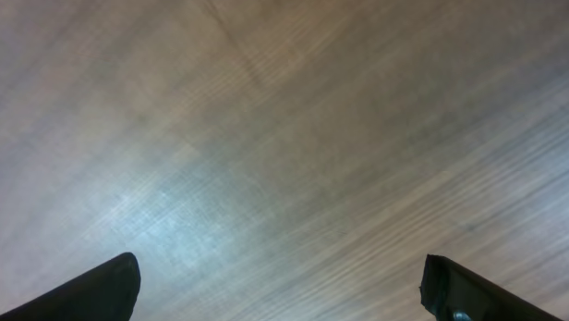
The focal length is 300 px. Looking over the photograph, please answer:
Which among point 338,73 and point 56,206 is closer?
point 338,73

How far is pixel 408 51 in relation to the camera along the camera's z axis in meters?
0.200

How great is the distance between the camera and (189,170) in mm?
240

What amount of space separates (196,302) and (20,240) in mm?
186

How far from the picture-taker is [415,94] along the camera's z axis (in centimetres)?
20.1

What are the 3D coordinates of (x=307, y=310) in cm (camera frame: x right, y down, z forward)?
(1.7, 11.5, 23.0)

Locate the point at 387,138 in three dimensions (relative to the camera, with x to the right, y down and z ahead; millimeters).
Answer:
(71, -15, 207)

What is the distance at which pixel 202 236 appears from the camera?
0.243 meters

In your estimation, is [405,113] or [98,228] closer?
[405,113]

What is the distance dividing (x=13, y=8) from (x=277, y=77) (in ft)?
0.816

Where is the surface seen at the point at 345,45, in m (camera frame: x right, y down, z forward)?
(0.042, -0.080, 0.208)

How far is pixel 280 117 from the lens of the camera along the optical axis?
0.726 ft

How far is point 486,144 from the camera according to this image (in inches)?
7.67

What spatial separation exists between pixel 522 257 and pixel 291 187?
161 mm

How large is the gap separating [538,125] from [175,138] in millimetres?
254

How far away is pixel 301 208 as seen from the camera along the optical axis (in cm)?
22.4

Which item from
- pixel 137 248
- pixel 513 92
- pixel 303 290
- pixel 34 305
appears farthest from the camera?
pixel 137 248

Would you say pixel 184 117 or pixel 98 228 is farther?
pixel 98 228

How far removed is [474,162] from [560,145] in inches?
1.97

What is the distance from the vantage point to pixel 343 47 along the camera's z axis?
20.8 cm

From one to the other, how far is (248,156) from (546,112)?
0.199 meters

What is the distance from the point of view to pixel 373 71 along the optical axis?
0.205 m

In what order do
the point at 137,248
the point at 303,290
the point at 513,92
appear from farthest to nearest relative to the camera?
the point at 137,248, the point at 303,290, the point at 513,92
